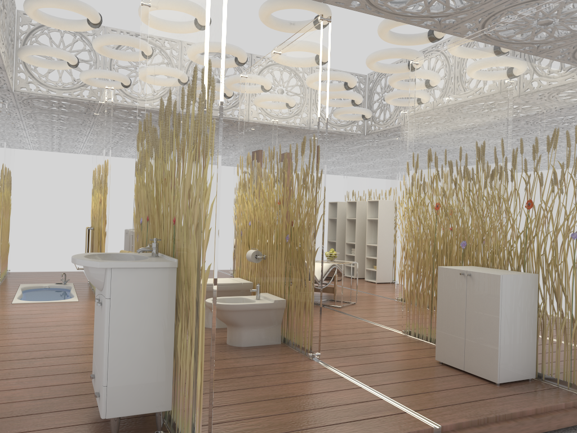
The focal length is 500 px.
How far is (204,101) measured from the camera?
203 cm

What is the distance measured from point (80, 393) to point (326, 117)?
2493 millimetres

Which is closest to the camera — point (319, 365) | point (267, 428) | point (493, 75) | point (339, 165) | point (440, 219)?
point (267, 428)

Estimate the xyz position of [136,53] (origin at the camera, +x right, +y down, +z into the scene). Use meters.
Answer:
(-1.91, -2.04, 6.26)

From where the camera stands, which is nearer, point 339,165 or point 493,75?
point 493,75

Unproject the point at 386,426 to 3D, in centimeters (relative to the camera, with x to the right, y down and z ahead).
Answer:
(50, 107, 255)

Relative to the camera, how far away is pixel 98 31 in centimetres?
784

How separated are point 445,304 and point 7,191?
22.4 feet

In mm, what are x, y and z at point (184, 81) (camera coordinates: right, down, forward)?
(-486, -631, 2337)

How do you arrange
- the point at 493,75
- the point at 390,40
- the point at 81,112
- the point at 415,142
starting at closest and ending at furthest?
the point at 493,75 < the point at 415,142 < the point at 390,40 < the point at 81,112

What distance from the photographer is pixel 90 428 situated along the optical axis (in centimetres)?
241

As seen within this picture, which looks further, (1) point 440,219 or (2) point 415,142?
(2) point 415,142

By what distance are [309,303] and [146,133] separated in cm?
170

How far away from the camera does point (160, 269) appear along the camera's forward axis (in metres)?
2.32

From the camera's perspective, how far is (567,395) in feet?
10.3

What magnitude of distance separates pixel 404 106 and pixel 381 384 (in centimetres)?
592

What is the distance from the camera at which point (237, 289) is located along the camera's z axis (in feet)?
15.7

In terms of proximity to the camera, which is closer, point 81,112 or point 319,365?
point 319,365

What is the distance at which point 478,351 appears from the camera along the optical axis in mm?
3423

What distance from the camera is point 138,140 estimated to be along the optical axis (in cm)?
356

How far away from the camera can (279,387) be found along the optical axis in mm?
3109

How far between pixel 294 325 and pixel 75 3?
3.68 m

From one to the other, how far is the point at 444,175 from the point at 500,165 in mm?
598
